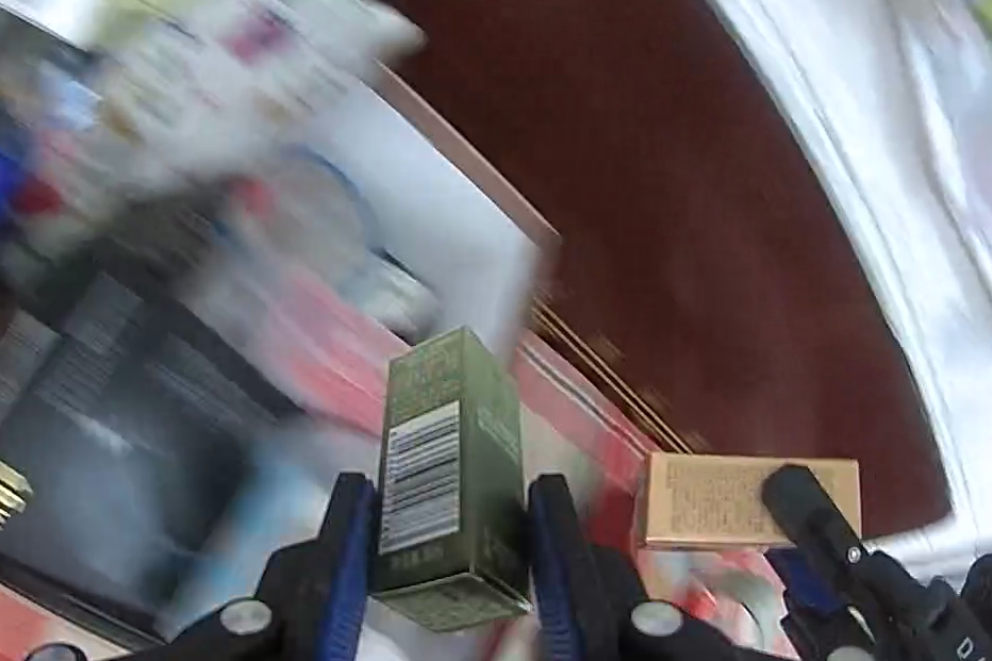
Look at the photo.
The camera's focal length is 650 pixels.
the smaller box at 447,551 real width: 2.7 centimeters
viewer distance to the smaller box at 447,551: 10.2 centimeters
